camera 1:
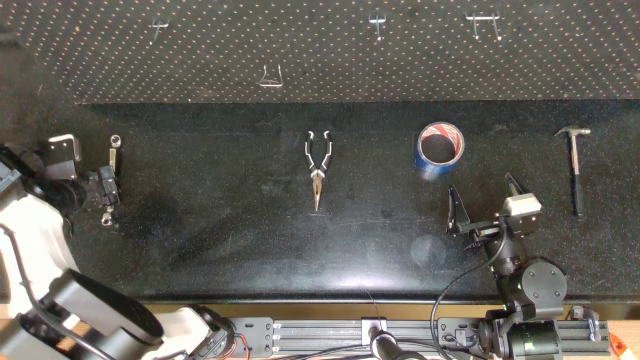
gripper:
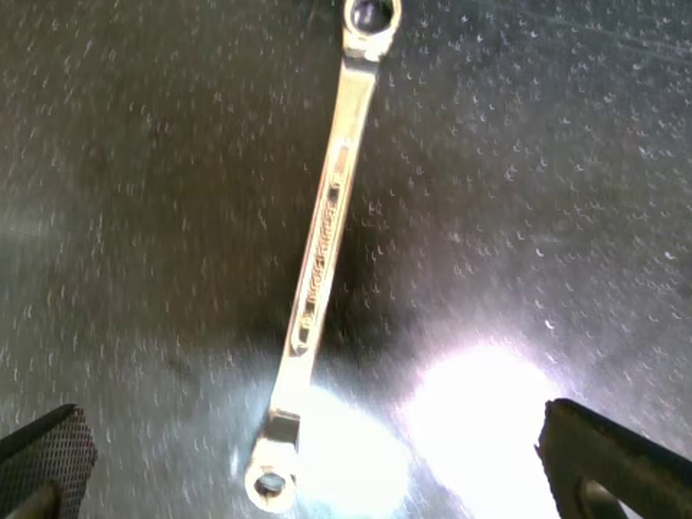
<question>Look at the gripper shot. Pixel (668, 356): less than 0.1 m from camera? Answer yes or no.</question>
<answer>No</answer>
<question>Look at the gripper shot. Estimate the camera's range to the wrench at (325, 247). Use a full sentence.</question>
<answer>The wrench at (325, 247) is at a depth of 0.182 m.</answer>
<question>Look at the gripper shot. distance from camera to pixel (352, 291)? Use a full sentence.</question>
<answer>Relative to the camera, pixel (352, 291) sits at a depth of 0.186 m.</answer>
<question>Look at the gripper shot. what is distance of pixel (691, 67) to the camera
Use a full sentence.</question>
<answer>Relative to the camera, pixel (691, 67) sits at a depth of 0.188 m.</answer>
